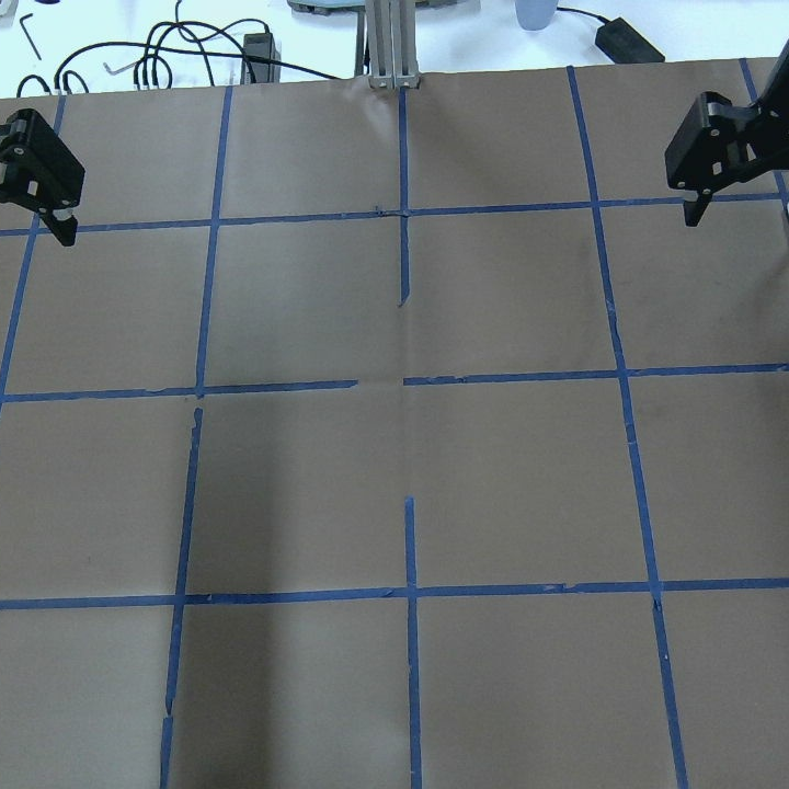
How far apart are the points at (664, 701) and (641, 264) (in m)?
0.498
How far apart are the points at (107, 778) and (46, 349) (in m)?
0.491
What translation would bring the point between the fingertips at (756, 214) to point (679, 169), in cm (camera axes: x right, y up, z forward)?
-7.5, 1.6, -5.5
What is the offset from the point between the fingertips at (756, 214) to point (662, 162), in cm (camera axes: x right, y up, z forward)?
-8.3, 2.2, -4.7
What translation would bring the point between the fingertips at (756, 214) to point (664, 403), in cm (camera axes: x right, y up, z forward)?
5.0, -13.8, 32.1
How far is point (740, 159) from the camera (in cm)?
48.2
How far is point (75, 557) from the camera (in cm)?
82.0
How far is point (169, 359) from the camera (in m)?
0.911
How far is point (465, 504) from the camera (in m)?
0.822
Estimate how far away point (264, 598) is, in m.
0.790
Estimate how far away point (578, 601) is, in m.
0.772
